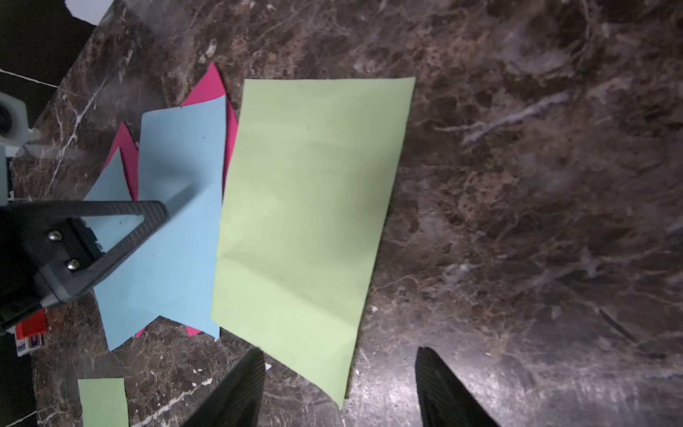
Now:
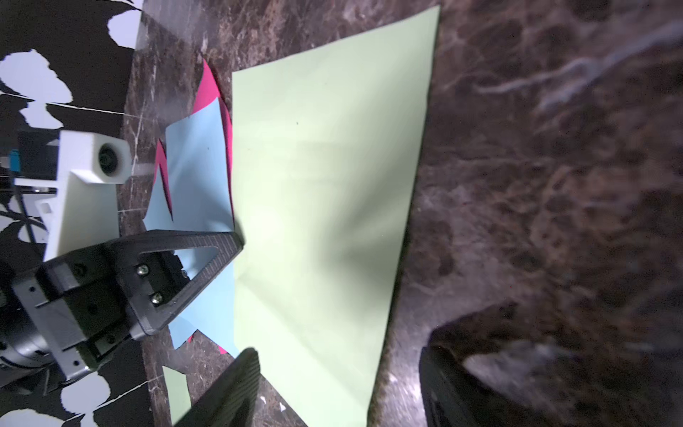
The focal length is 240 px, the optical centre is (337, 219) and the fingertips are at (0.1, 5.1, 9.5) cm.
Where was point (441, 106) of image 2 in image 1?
[415, 134]
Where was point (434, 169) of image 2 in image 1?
[409, 169]
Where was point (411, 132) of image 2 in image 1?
[395, 146]
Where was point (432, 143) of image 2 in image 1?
[409, 154]
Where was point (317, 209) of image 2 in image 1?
[319, 191]
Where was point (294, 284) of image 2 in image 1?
[291, 251]
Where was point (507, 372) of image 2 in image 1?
[446, 284]
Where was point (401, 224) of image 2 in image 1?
[385, 201]
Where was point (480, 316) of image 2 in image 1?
[432, 254]
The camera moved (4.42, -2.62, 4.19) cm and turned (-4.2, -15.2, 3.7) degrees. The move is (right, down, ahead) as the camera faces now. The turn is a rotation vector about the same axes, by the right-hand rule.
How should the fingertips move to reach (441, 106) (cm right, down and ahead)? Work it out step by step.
Same point in image 1: (415, 134)
Lens distortion: small
With the camera's turn undone = (415, 134) rotated by (4.2, 15.2, -3.7) degrees = (491, 92)
Shift in x = 491 - 441 = 50 px
Pixels from centre = 491 - 337 = 154 px
Depth = (focal length * move right - pixels from centre * move ahead) / shift = (240 * 4.42 - 154 * 4.19) / 50 = (1060.8 - 645.26) / 50 = 415.54 / 50 = 8.3 cm
Right of the camera ≈ 3.6 cm
Down from the camera ≈ -3.6 cm
From the fingertips = (right, down, depth) - fingertips = (3.6, -3.6, 8.3) - (0.1, 5.1, 9.5) = (3.5, -8.7, -1.2) cm
Between the fingers? no
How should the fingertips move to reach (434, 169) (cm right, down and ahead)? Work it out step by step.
Same point in image 1: (409, 169)
Lens distortion: small
With the camera's turn undone = (409, 169) rotated by (4.2, 15.2, -3.7) degrees = (484, 135)
Shift in x = 484 - 434 = 50 px
Pixels from centre = 484 - 337 = 147 px
Depth = (focal length * move right - pixels from centre * move ahead) / shift = (240 * 4.42 - 147 * 4.19) / 50 = (1060.8 - 615.93) / 50 = 444.87 / 50 = 8.9 cm
Right of the camera ≈ 3.6 cm
Down from the camera ≈ -1.7 cm
From the fingertips = (right, down, depth) - fingertips = (3.6, -1.7, 8.9) - (0.1, 5.1, 9.5) = (3.5, -6.8, -0.6) cm
Between the fingers? no
